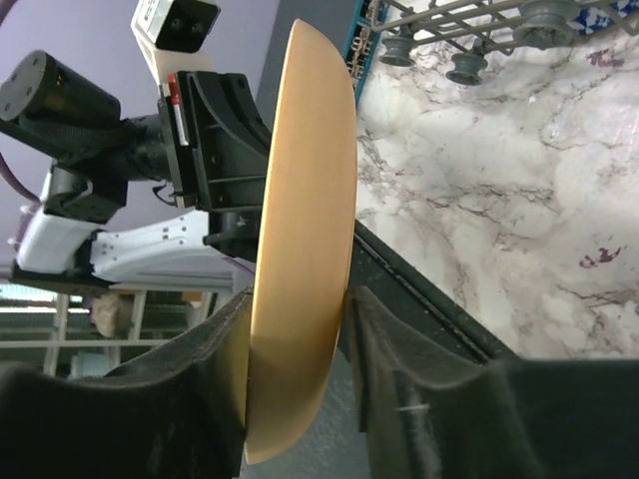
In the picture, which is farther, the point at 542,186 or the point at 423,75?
the point at 423,75

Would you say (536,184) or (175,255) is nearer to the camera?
(536,184)

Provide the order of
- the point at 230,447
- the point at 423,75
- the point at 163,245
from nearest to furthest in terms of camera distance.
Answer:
the point at 230,447 < the point at 423,75 < the point at 163,245

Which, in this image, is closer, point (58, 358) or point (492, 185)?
point (492, 185)

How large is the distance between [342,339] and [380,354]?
0.412 m

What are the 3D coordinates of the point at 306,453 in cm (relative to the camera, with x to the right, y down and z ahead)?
(-2.3, 29.1, 53.6)

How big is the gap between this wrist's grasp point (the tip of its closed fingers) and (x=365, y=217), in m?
0.337

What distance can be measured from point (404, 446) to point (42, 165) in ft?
2.628

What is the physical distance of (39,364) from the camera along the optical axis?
2.344 m

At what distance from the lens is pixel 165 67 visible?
27.6 cm

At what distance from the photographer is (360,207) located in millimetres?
488

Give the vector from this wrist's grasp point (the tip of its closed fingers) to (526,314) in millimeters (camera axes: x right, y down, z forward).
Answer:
(158, 34, 140)

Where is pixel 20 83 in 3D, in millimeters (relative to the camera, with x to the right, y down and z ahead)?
(-215, -113, 275)

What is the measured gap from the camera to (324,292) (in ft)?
0.389

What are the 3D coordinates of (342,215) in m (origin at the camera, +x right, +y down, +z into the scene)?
(0.006, -0.008, 0.121)

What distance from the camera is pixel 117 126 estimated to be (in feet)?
1.034

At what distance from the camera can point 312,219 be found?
0.115 m

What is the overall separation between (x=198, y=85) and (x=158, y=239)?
30.2cm

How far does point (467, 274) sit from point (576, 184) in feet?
0.364

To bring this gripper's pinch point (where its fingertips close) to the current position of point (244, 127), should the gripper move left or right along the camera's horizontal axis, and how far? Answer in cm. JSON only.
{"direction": "left", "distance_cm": 5.1}

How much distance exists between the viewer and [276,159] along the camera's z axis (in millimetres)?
111

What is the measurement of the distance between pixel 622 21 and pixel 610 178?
92mm

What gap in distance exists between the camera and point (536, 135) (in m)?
0.296

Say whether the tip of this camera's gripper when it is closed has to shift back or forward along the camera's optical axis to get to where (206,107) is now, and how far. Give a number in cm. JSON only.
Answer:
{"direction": "forward", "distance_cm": 13.4}

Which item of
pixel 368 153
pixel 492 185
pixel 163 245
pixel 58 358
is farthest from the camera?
pixel 58 358

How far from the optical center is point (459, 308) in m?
0.347

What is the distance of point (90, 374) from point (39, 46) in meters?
2.406
